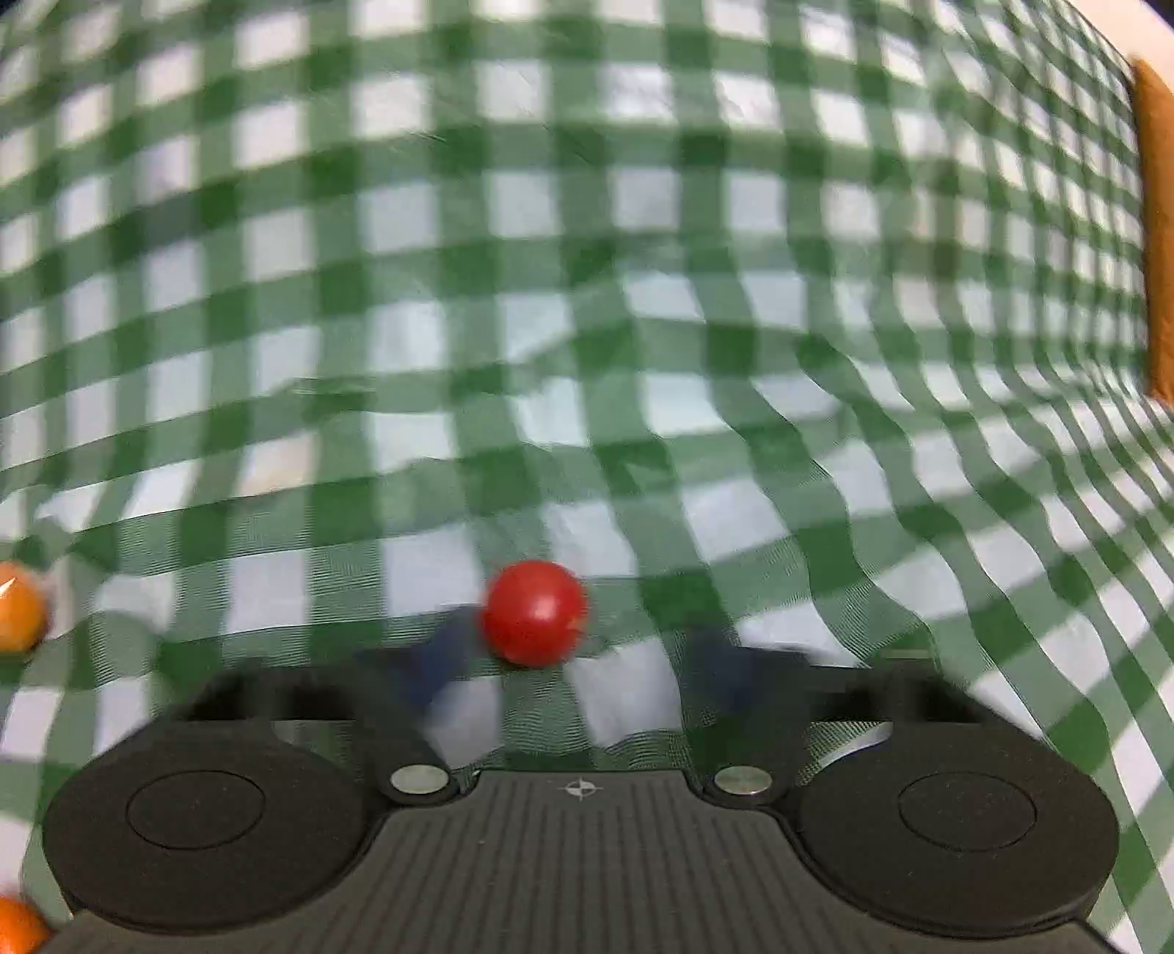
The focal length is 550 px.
how wide the small red tomato is? [cm] No need to be exact. Answer: 3
Estimate depth: the small red tomato. [cm] No need to be exact. Answer: 14
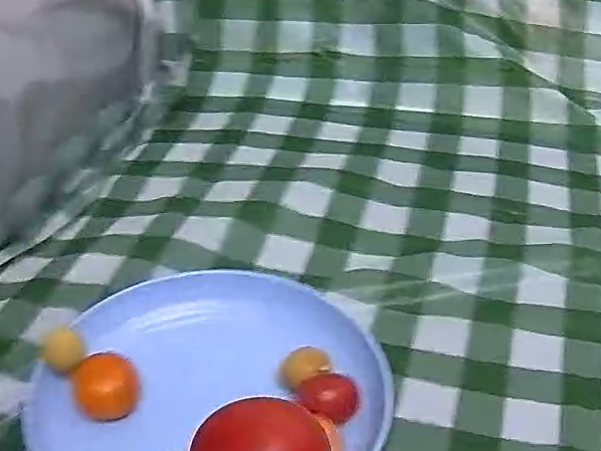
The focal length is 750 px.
how wide the orange fruit at x=102, y=380 is? [cm] No need to be exact. Answer: 4
Estimate depth: the orange fruit at x=102, y=380. [cm] No need to be exact. Answer: 40
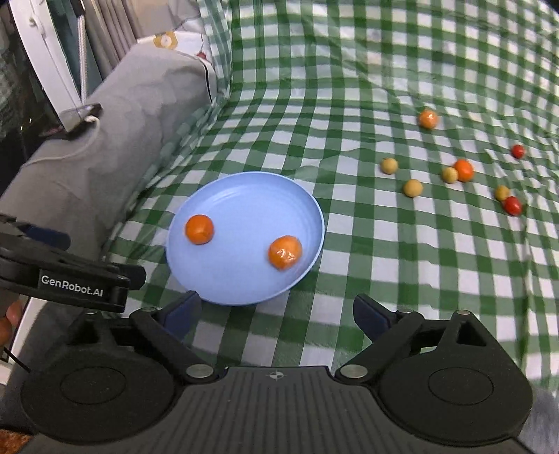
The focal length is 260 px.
how wide the pale blue plate is? [cm] No need to be exact. Answer: 20
Estimate depth: the pale blue plate. [cm] No need to be exact. Answer: 36
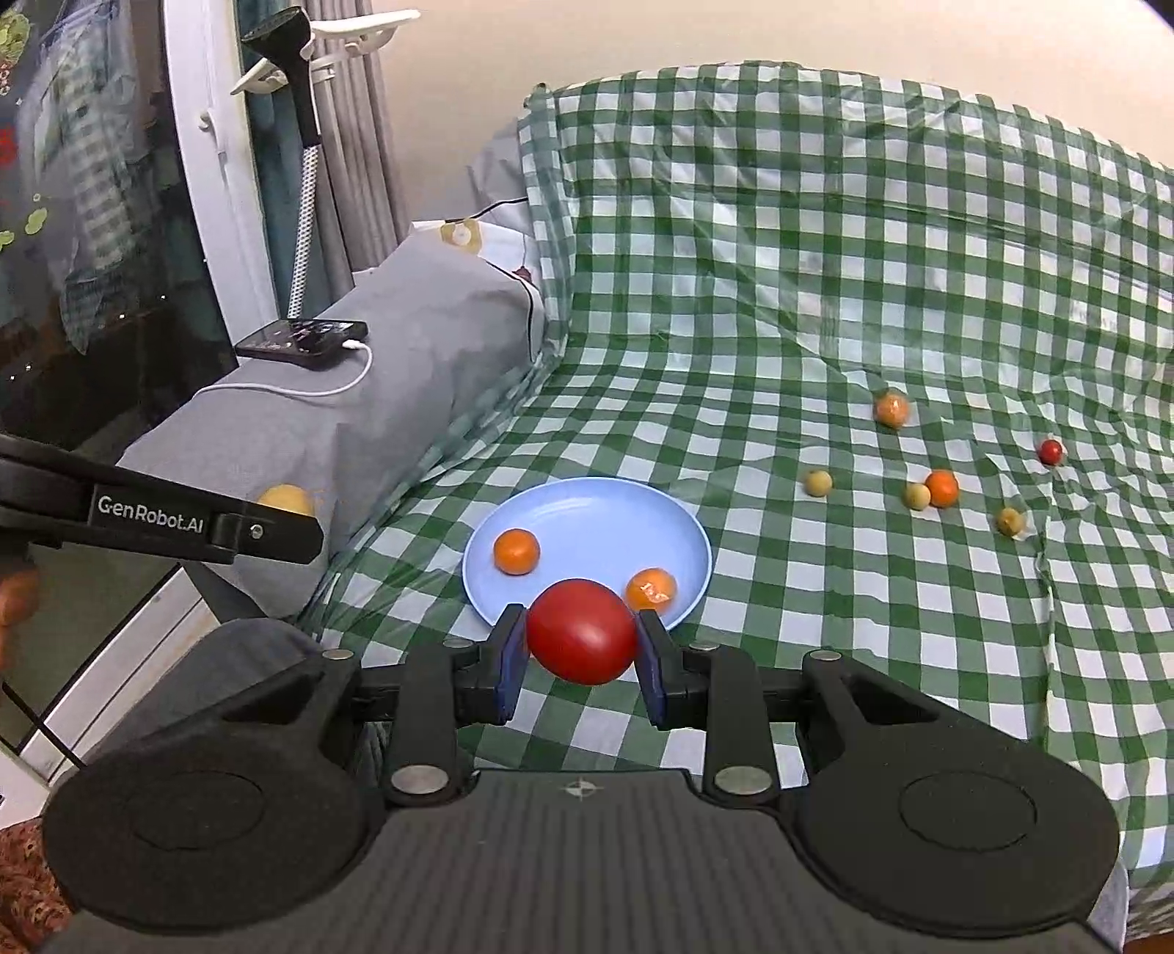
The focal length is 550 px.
how wide the small bare orange at x=515, y=551 is? [cm] No need to be exact. Answer: 4
Estimate depth: the green-and-white checked cloth. [cm] No need to be exact. Answer: 67
